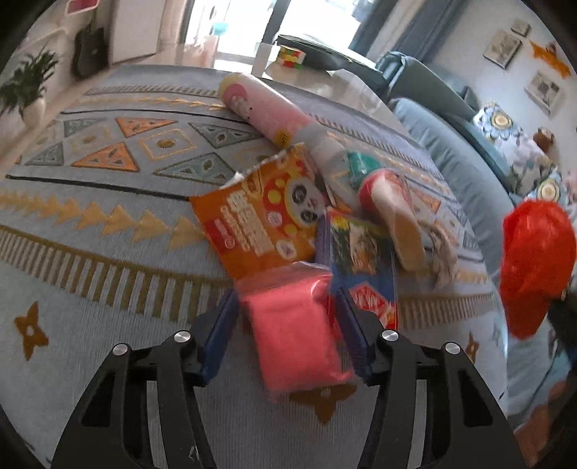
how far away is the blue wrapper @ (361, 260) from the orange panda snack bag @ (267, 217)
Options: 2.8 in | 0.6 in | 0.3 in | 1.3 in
2.8 in
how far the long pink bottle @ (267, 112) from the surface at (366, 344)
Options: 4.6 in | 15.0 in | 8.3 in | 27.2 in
8.3 in
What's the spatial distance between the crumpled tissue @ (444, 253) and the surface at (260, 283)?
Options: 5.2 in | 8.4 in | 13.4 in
8.4 in
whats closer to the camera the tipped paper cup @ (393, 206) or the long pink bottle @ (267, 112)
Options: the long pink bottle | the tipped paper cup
the tipped paper cup
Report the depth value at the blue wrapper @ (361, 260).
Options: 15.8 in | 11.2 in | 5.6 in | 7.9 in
5.6 in
